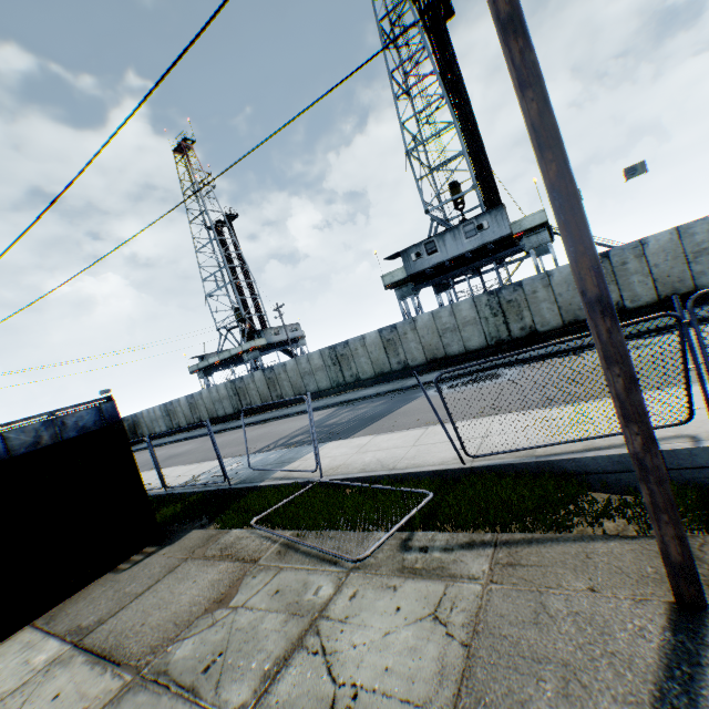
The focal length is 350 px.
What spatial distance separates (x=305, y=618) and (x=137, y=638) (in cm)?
269

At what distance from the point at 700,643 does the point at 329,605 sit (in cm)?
355

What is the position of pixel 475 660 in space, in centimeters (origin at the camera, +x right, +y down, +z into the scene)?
(107, 271, 314)

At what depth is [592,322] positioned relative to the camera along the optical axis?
2.94 m

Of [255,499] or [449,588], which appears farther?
[255,499]

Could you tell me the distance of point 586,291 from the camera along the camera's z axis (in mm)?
2904

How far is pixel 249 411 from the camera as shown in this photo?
30.0m

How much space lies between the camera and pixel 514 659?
3039 mm

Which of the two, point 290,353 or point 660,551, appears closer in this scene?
point 660,551

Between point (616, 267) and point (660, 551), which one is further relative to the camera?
point (616, 267)

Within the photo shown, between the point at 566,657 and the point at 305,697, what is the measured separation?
93.0 inches

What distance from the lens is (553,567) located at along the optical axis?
3.87 meters

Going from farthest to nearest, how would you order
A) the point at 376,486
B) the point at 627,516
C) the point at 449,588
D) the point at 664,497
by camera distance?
1. the point at 376,486
2. the point at 627,516
3. the point at 449,588
4. the point at 664,497

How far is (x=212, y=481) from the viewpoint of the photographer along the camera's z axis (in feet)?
40.9

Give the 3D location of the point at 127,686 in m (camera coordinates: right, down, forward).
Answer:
(-2.69, 3.93, 4.20)

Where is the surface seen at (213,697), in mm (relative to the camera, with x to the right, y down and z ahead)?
(-1459, 3542, 3662)

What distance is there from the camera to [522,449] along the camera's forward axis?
6.60m

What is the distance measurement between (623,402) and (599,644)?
2.01m

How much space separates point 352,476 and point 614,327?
22.2 ft

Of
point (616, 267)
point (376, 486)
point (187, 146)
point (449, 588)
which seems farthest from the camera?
point (187, 146)

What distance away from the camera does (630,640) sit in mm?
2885

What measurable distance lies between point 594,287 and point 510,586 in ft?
10.5

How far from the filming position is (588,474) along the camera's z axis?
5945mm
